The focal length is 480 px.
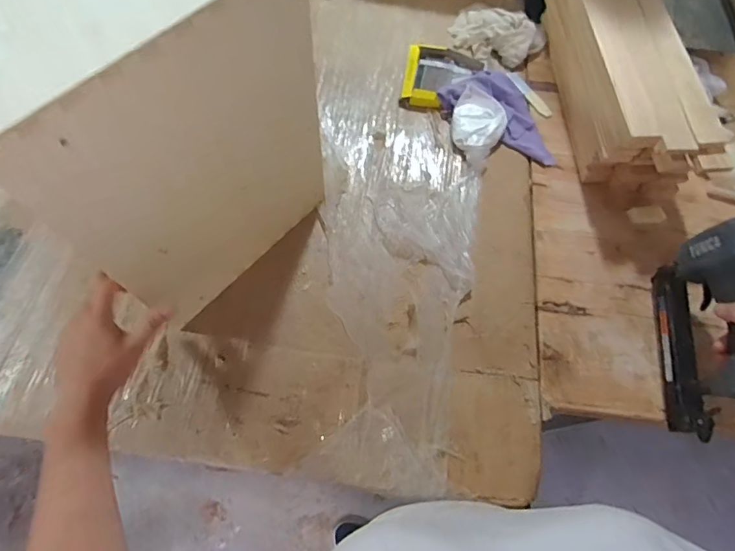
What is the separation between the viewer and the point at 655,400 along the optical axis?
0.616 m

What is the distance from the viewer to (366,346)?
633 millimetres

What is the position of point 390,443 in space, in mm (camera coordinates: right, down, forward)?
(28, 198, 589)

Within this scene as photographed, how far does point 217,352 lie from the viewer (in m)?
0.620

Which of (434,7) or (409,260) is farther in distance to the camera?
(434,7)

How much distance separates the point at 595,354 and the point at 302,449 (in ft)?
1.294

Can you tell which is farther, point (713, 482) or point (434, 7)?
point (713, 482)

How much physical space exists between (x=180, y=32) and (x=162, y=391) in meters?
0.434

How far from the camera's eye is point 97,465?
421 mm

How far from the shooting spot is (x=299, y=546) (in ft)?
4.030

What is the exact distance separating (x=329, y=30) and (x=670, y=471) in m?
1.365

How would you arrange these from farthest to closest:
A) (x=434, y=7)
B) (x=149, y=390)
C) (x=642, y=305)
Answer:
1. (x=434, y=7)
2. (x=642, y=305)
3. (x=149, y=390)

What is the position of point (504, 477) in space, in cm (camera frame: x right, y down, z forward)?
(16.0, 23.3, 57.7)

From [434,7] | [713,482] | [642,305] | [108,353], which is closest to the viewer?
[108,353]

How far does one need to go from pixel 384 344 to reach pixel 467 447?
0.156 m

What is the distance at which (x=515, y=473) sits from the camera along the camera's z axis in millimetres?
579

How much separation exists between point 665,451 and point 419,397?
1032mm

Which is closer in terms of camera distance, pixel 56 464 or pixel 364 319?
pixel 56 464

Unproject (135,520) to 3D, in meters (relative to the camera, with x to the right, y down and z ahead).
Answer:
(-0.551, 0.576, 1.181)

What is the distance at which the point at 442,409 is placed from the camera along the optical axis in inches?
23.75

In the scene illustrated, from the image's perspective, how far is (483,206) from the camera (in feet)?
2.309

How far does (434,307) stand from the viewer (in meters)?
0.650

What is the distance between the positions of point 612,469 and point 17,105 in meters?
1.489
